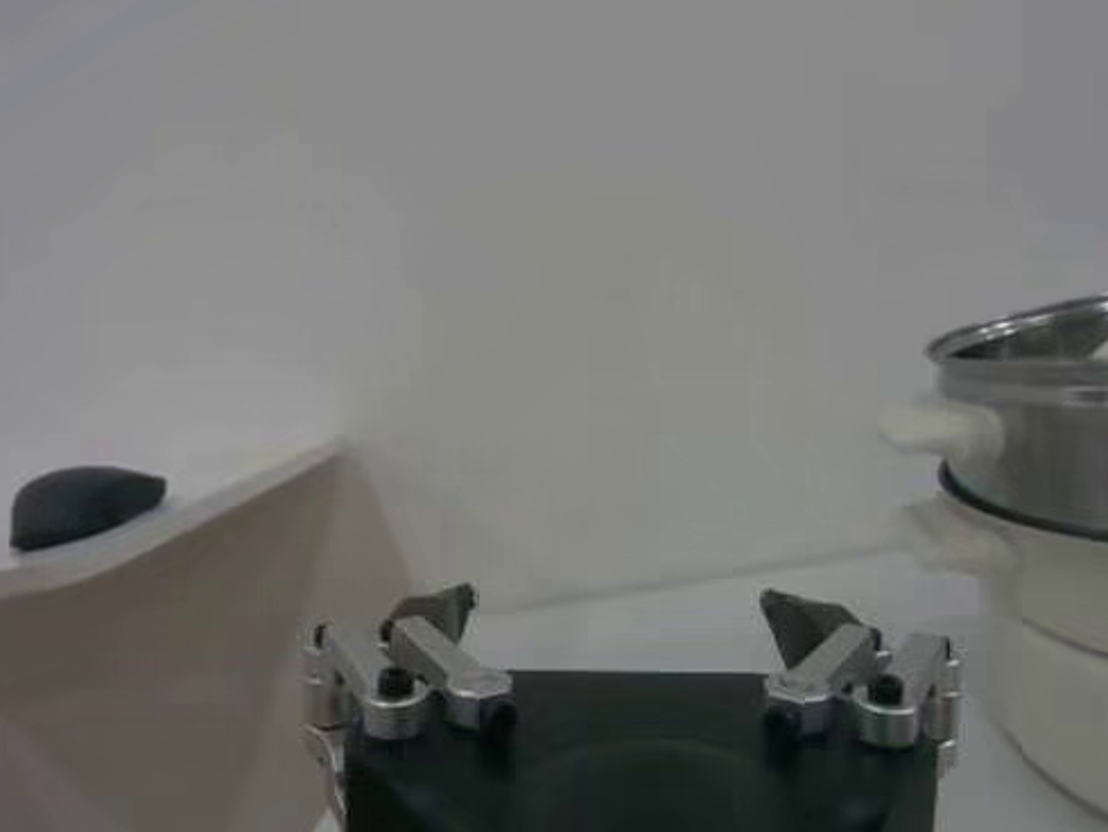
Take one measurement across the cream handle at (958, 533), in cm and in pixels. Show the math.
True span ≈ 3.3 cm
Edges: (936, 568), (971, 515)
Span in pixels = √((971 - 936)² + (568 - 515)²) = 64 px
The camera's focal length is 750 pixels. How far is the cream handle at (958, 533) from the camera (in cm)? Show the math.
Distance from the camera = focal length × true span / span in pixels = 750 × 3.3 / 64 = 38.7 cm
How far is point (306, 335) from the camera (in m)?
0.727
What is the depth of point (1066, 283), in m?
0.636
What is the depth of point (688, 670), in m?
0.565
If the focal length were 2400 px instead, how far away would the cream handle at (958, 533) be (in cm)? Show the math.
Distance from the camera = focal length × true span / span in pixels = 2400 × 3.3 / 64 = 123.8 cm
